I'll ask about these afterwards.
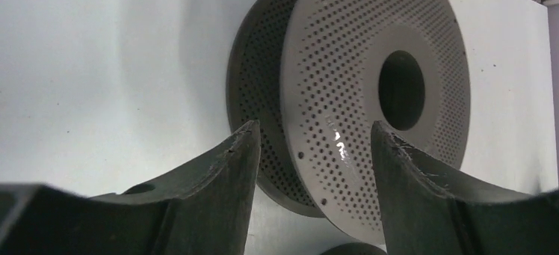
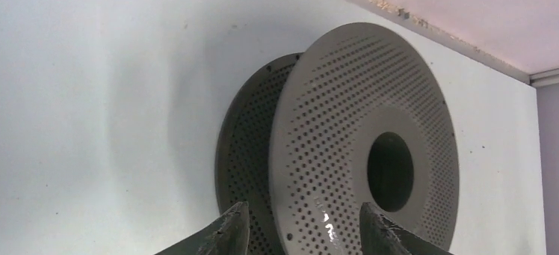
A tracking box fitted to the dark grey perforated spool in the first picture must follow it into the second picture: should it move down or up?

down

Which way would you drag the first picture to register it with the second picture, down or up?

down

